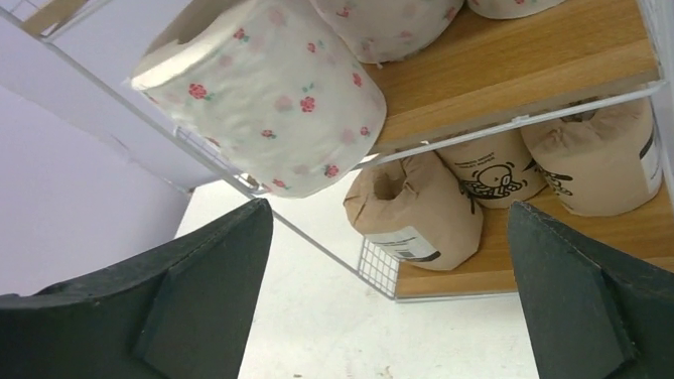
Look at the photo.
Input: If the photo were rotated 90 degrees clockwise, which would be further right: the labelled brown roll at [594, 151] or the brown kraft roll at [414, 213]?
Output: the labelled brown roll
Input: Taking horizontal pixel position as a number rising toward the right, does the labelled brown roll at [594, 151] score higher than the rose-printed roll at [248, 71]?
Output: yes
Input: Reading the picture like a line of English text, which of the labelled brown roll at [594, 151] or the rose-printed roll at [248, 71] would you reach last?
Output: the labelled brown roll
